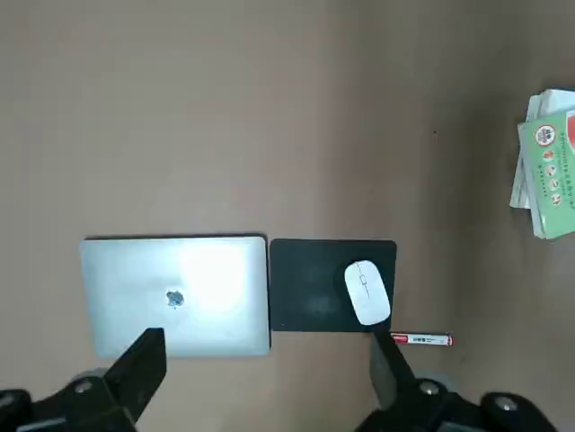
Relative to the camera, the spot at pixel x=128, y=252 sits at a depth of twenty-two inches.
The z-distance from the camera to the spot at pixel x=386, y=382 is four inches.
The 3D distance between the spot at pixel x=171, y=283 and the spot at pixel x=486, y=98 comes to twenty-three inches.
